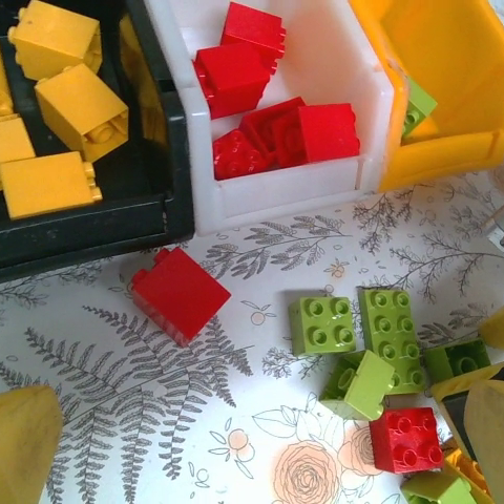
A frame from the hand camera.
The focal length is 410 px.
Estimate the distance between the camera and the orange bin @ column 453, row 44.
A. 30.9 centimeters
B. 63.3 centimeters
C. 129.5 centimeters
A
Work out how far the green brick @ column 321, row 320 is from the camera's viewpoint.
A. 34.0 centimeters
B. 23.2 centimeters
B
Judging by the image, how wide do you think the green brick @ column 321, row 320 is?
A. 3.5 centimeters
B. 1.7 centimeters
A
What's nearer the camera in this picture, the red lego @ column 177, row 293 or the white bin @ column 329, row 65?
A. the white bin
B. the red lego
B
